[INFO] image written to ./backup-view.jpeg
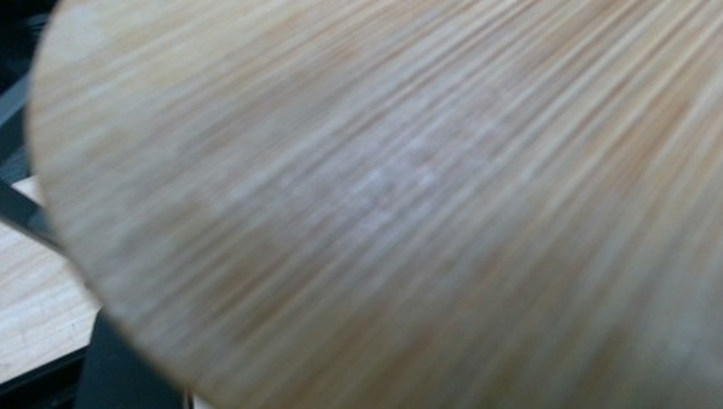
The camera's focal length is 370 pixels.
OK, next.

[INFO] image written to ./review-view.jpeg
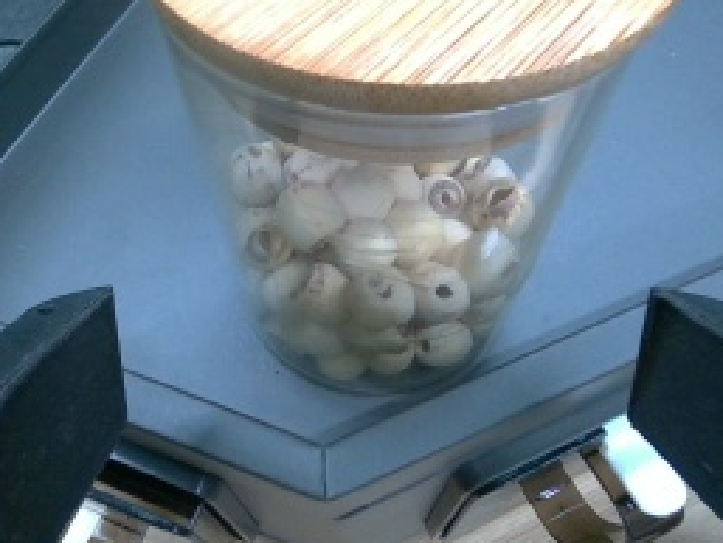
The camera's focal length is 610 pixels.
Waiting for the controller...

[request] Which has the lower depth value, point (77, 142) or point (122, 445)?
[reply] point (122, 445)
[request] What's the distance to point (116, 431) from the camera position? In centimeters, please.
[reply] ~9.1 centimetres
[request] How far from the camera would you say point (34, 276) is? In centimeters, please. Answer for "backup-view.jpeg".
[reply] ~30.7 centimetres
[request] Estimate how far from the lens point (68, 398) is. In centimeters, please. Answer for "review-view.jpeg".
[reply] ~7.6 centimetres
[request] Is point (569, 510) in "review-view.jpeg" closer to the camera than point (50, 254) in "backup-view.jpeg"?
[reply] yes
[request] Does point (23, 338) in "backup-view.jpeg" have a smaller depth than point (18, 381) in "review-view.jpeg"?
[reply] no
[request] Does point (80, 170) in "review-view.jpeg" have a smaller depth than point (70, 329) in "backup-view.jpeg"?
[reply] yes
